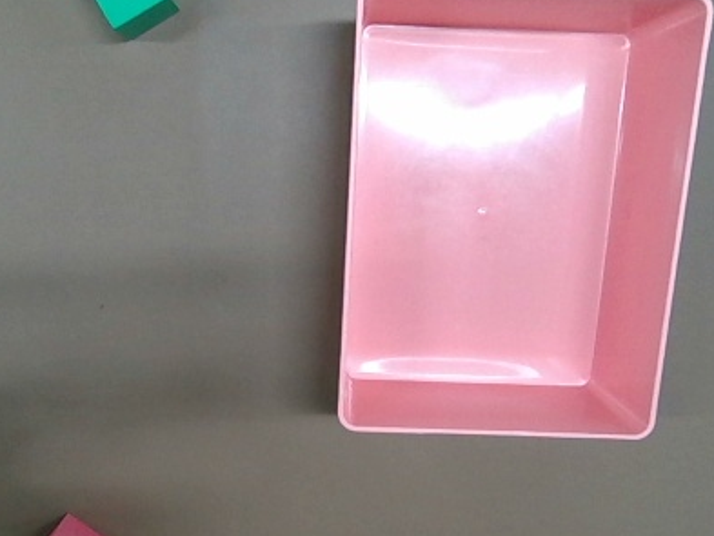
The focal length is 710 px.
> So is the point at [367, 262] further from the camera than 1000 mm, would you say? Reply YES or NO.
NO
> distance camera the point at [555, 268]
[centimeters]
62.1 cm.
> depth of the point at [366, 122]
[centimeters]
The depth is 59.1 cm.
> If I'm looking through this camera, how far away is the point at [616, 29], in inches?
23.0 in, roughly.
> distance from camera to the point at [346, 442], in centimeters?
63.2 cm from the camera.
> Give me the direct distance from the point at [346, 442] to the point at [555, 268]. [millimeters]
About 239 mm apart.
